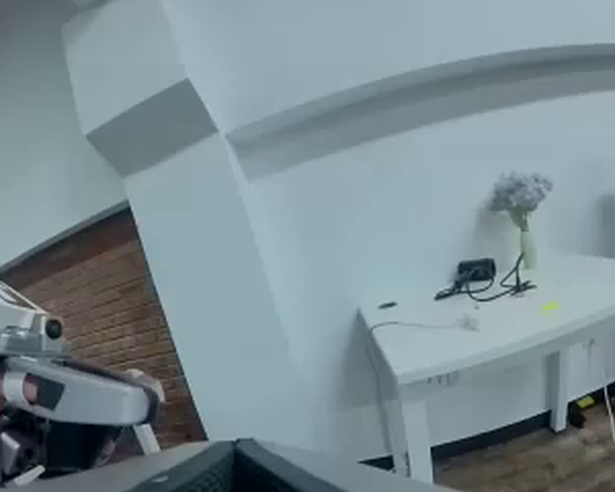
### For this image, is the spot at (222, 390) less than 200 centimeters away from the camera? (yes/no)
Yes.

### Pick the nearer of the spot at (513, 152) and the spot at (195, 160). Answer in a sentence.
Pretty sure it's the spot at (195, 160).

### From this vantage point, how far off is the hair dryer at pixel (474, 273) (cm)? Answer in a sentence.
It's 105.6 centimeters away.

### Looking at this photo, would you say the spot at (29, 349) is nearer to the camera than the spot at (302, 247)? (yes/no)
Yes.

### What's the range from the camera to the spot at (78, 333) (cm)? Tell me briefly.
Maybe 123.6 centimeters.

### So how far away from us is the spot at (345, 302) in this picture (cm)? Answer in a sentence.
I'd estimate 117.8 centimeters.

